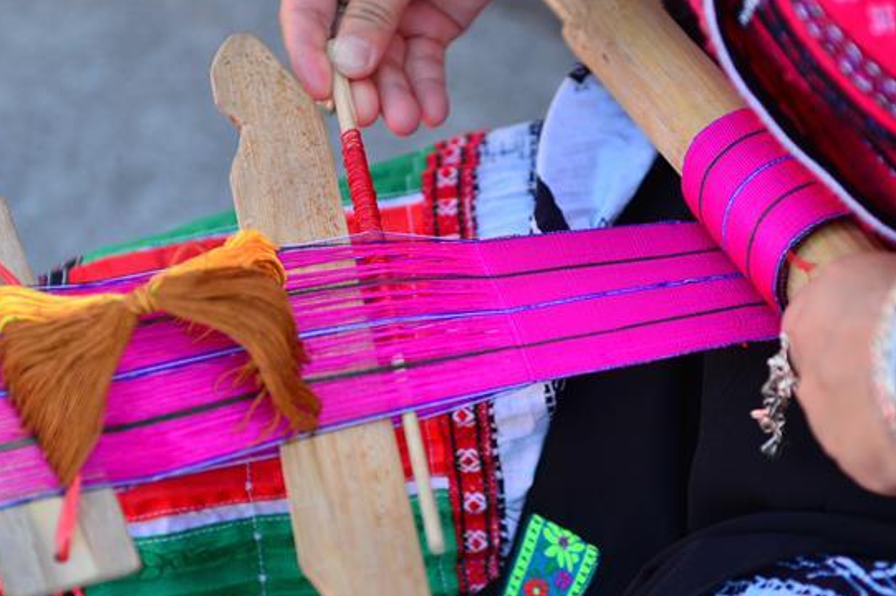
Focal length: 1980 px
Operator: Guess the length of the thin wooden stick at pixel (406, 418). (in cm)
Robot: 22.6 centimetres
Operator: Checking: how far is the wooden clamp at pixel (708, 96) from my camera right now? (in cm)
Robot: 100.4 centimetres
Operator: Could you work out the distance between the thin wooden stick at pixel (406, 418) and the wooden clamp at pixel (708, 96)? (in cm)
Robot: 23.5 centimetres
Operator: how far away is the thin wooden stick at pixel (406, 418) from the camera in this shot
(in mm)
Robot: 918 millimetres
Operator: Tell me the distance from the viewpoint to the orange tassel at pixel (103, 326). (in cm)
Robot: 87.9 centimetres
